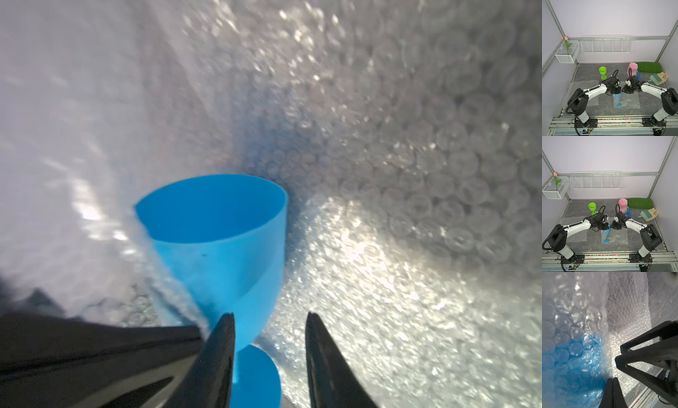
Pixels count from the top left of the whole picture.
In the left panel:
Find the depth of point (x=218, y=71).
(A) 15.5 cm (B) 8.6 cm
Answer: A
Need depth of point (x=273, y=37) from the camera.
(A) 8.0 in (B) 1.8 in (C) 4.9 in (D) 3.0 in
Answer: C
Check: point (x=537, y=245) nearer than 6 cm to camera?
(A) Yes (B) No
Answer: B
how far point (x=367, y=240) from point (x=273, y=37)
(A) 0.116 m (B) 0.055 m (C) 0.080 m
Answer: A
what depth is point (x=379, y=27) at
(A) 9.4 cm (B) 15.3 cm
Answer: A
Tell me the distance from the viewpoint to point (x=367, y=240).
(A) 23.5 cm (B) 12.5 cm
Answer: B
